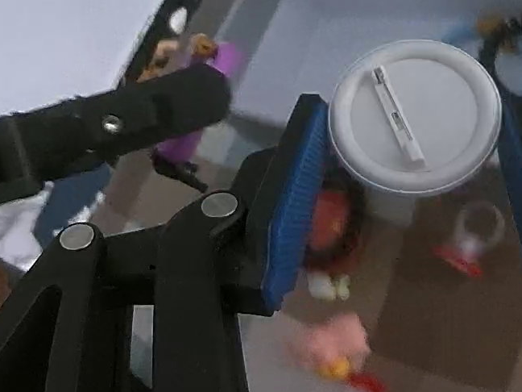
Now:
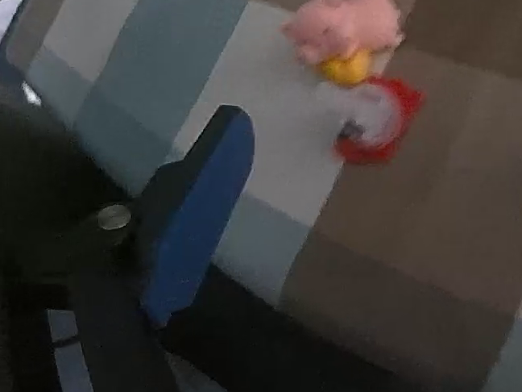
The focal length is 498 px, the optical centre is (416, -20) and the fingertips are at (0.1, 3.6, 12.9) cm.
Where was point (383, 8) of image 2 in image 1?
[352, 333]
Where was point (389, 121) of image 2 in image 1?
out of view
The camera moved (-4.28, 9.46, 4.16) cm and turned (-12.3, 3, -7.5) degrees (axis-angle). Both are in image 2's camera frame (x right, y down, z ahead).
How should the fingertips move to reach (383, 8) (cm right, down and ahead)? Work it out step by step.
In image 1: (352, 333)
Lens distortion: too large to triangulate
Depth ~ 15.3 cm
Right of the camera = (x - centre x) * depth / focal length = (383 - 416) * 15.3 / 498 = -1.0 cm
Down from the camera = (y - centre y) * depth / focal length = (8 - (-20)) * 15.3 / 498 = 0.9 cm
From the fingertips = (right, down, depth) - fingertips = (-1.0, 0.9, 15.3) - (0.1, 3.6, 12.9) = (-1.1, -2.7, 2.4) cm
Between the fingers? no
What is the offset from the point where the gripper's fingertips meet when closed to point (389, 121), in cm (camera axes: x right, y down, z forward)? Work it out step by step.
In image 1: out of view, so can't triangulate
Depth ~ 13.3 cm
Right of the camera ~ -0.8 cm
Down from the camera ~ 3.9 cm
From the fingertips = (right, down, depth) - fingertips = (-0.8, 3.9, 13.3) - (0.1, 3.6, 12.9) = (-0.9, 0.3, 0.4) cm
Between the fingers? yes
